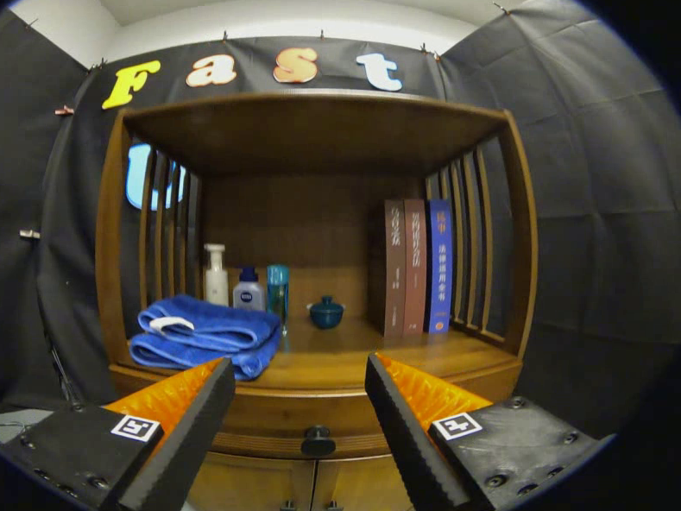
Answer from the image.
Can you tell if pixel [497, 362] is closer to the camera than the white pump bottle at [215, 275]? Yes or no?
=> Yes
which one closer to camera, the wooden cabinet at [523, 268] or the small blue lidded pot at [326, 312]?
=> The wooden cabinet
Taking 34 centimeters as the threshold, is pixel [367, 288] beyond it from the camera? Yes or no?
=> Yes
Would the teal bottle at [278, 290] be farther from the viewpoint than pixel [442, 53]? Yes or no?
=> No
